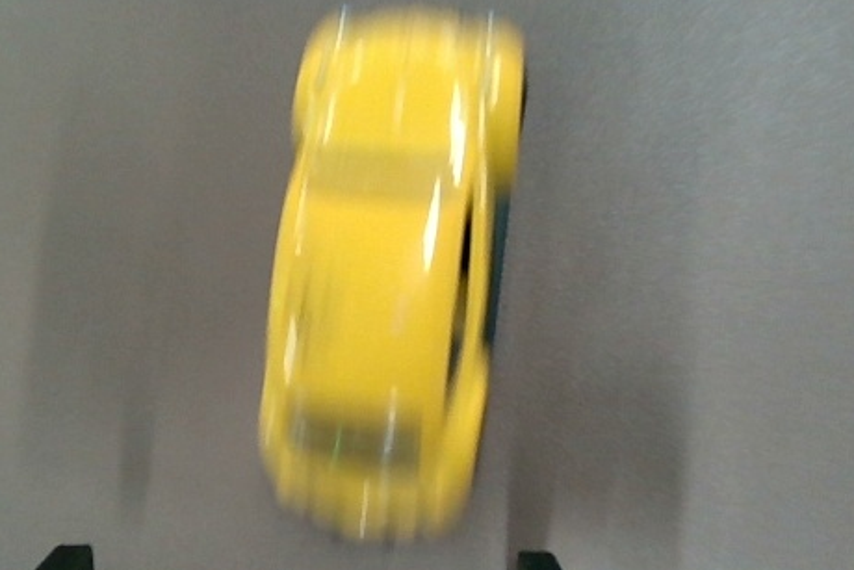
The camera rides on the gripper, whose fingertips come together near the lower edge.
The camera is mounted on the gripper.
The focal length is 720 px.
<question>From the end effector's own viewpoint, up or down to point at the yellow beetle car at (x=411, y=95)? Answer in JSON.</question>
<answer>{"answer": "up"}</answer>
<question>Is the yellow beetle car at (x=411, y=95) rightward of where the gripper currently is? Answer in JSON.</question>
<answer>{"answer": true}</answer>
